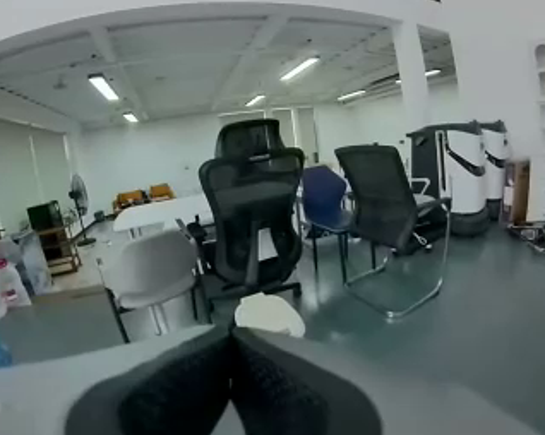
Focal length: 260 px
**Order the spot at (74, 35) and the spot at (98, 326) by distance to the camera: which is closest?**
The spot at (98, 326)

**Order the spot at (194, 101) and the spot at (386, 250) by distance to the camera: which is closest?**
The spot at (386, 250)

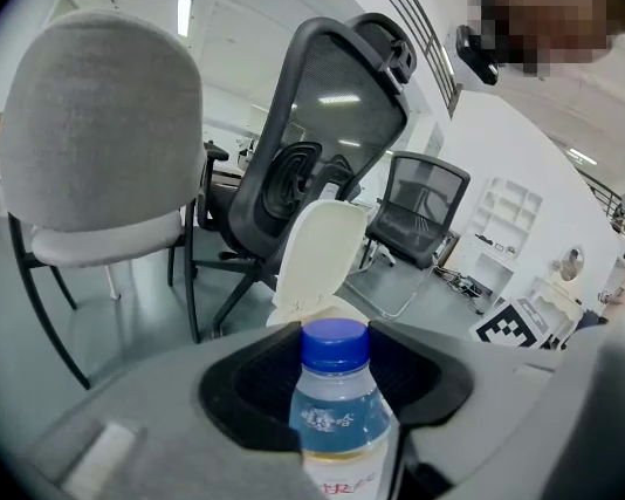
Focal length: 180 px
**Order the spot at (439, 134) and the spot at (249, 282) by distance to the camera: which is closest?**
The spot at (249, 282)

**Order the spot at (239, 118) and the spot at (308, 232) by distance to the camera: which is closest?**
The spot at (308, 232)

